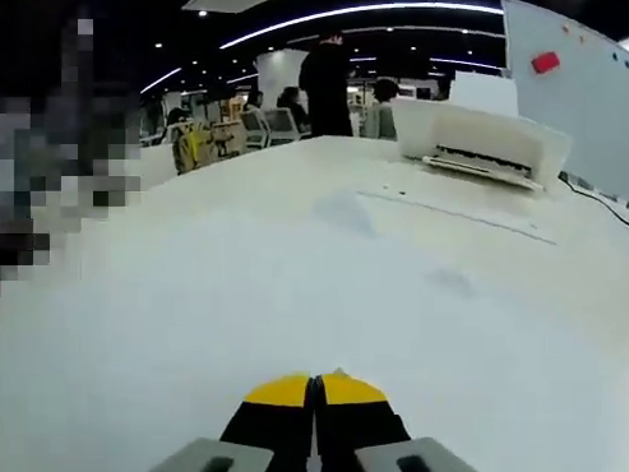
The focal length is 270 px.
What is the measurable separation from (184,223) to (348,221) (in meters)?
0.205

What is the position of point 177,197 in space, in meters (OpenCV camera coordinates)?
(-0.239, -0.072, 0.427)

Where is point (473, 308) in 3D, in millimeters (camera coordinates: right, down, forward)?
(112, 49, 160)

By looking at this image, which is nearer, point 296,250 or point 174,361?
point 174,361

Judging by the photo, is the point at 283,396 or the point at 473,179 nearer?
the point at 283,396

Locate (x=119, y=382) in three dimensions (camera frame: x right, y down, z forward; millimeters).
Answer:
(-120, 87, 113)

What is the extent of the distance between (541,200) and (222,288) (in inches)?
20.68

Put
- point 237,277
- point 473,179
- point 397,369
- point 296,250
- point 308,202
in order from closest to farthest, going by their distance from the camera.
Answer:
point 397,369 < point 237,277 < point 296,250 < point 308,202 < point 473,179

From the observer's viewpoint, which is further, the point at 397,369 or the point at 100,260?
the point at 100,260

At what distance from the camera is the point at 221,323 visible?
0.536 feet

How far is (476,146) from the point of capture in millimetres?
510

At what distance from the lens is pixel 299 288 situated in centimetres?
19.4

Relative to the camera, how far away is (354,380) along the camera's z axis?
9.4 cm

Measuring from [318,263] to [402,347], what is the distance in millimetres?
104

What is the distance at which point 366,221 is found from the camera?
29.0 cm

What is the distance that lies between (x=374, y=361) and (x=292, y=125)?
291.4 cm

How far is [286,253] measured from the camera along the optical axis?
0.784 feet

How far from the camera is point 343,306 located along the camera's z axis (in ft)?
0.569

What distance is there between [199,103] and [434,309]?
5923 millimetres

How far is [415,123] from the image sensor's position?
551 millimetres

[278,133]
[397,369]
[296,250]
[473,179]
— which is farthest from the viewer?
[278,133]

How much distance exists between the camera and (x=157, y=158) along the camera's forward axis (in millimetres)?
1658

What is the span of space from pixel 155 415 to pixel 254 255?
16.1 centimetres
